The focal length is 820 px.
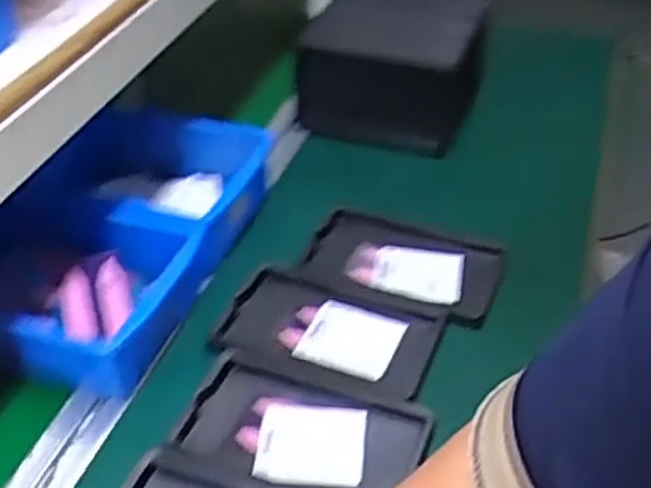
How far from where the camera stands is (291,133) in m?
0.837

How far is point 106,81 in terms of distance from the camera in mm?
782

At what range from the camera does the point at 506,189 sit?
1115 millimetres

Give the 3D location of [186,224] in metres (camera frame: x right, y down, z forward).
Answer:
(-0.106, -0.015, 0.629)

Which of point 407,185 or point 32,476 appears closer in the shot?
point 32,476

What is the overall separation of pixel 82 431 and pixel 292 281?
0.193 meters

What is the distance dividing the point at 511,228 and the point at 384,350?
619mm

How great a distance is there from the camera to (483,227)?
3.791 feet

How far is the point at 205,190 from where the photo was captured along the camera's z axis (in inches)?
31.25

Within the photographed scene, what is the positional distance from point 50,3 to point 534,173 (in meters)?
0.716

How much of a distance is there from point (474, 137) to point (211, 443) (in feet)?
1.987

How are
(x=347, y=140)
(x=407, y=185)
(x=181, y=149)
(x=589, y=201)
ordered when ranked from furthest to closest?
(x=589, y=201) → (x=407, y=185) → (x=347, y=140) → (x=181, y=149)

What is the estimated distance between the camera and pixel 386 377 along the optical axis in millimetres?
582

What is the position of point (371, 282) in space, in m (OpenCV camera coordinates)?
(0.038, 0.032, 0.666)

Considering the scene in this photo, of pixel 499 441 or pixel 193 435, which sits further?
pixel 193 435

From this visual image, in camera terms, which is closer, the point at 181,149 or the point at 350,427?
the point at 350,427

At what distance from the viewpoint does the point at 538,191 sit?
1.138 meters

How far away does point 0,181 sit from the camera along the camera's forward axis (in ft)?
2.543

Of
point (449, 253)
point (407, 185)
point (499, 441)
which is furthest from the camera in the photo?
point (407, 185)

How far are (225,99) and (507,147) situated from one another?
393mm

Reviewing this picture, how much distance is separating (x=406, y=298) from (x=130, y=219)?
223 millimetres

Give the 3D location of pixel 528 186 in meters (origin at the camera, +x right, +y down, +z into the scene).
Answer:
(0.282, -0.080, 1.125)

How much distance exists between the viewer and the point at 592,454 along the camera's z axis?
27.5 centimetres
